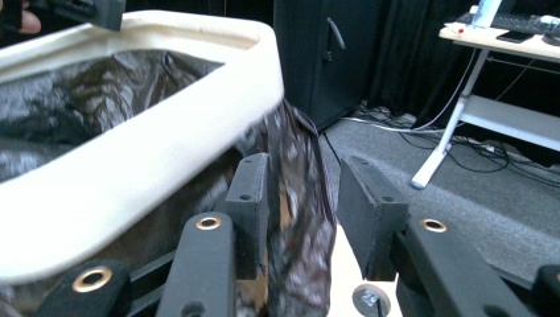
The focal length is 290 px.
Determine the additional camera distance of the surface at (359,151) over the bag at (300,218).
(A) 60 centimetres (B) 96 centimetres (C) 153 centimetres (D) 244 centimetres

(C) 153 centimetres

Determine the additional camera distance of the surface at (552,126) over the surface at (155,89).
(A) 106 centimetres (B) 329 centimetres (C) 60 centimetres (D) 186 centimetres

(A) 106 centimetres

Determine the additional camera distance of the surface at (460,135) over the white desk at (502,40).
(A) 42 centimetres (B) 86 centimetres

(B) 86 centimetres

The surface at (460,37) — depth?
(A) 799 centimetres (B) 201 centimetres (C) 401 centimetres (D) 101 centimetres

(D) 101 centimetres

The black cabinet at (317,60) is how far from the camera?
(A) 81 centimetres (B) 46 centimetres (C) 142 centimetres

(C) 142 centimetres

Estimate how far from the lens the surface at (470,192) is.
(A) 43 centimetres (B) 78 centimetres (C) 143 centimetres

(C) 143 centimetres

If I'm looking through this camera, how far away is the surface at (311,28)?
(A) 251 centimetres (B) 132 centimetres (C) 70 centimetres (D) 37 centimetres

(B) 132 centimetres

